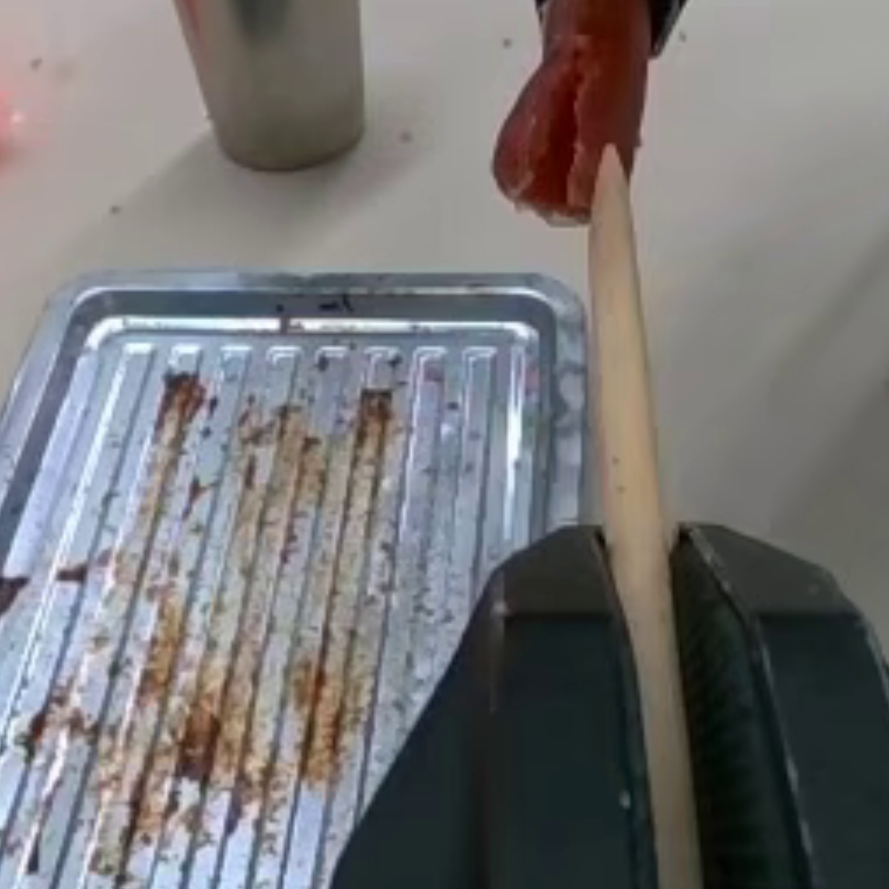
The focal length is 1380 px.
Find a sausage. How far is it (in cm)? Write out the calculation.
Pixel: (582, 106)
Edge pixels: (545, 49), (644, 84)
Apparent size = sqrt((644 - 545)**2 + (84 - 49)**2) = 105 px
Actual size ~ 1.3 cm
Depth = focal length * actual size / apparent size = 1380 * 1.3 / 105 = 17.1 cm
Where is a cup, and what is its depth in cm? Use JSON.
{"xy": [278, 43], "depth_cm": 36.8}
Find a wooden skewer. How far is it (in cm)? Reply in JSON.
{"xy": [628, 439], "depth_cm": 9.9}
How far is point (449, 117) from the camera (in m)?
0.418
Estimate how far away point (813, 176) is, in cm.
38.8
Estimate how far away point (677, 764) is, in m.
0.080
